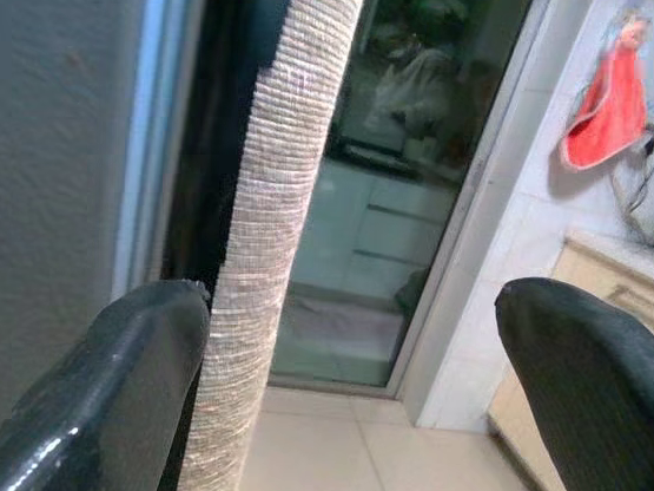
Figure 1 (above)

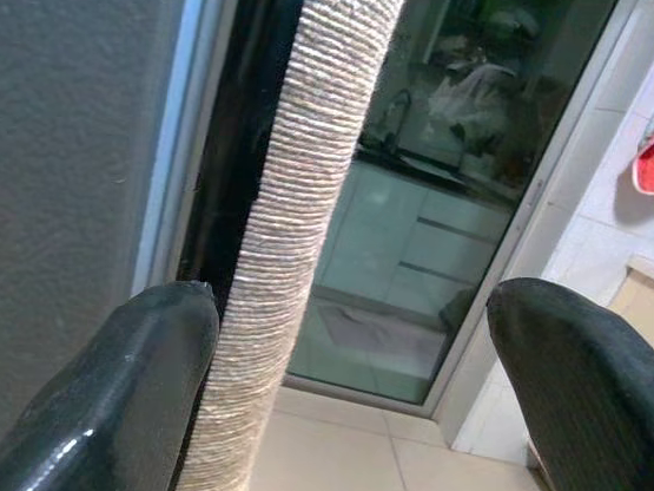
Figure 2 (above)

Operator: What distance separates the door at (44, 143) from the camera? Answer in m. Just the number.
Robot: 0.095
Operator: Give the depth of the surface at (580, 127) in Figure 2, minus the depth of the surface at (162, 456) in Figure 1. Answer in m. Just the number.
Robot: 1.020
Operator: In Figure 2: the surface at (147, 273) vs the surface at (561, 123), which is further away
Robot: surface at (561, 123)
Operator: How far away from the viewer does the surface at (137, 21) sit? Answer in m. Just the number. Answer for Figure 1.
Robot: 0.091
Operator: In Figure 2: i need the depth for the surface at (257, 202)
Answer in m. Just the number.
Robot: 0.104
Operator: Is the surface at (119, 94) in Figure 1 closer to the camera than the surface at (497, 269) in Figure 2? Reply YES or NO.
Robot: YES
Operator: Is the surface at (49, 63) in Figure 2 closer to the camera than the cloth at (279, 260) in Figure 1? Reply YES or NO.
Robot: YES
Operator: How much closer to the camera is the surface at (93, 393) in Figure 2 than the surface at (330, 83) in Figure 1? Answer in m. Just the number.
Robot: 0.046
